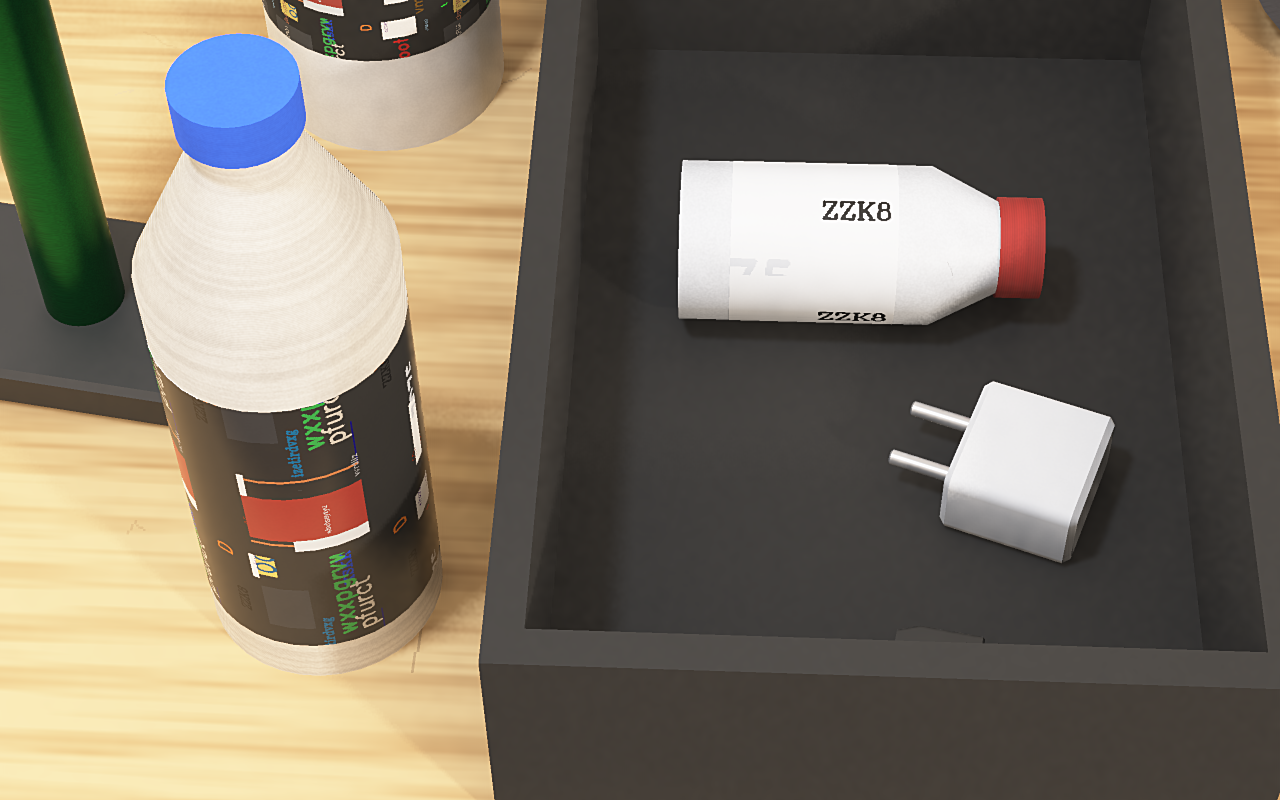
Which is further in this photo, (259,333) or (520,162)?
(520,162)

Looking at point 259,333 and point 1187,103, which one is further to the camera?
point 1187,103

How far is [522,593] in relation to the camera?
2.055 feet

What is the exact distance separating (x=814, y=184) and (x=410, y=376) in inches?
6.33

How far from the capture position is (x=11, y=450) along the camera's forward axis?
2.466ft

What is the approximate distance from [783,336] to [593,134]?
10.4cm

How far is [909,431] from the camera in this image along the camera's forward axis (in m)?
0.747

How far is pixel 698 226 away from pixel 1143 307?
0.468ft

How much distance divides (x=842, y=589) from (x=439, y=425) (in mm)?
132

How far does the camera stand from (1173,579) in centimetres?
71.3

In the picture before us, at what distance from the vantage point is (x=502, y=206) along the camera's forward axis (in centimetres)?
81.0

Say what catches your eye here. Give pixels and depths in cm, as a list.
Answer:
- bottle (848, 243): 73.8 cm

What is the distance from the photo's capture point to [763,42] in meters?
0.845

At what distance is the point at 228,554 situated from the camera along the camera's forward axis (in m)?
0.666

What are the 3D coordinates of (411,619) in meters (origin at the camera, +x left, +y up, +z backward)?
(0.063, -0.060, -0.701)

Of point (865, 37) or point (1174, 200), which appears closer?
point (1174, 200)

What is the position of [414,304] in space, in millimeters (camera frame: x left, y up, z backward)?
(69, 29, -785)

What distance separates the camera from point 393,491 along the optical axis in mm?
656
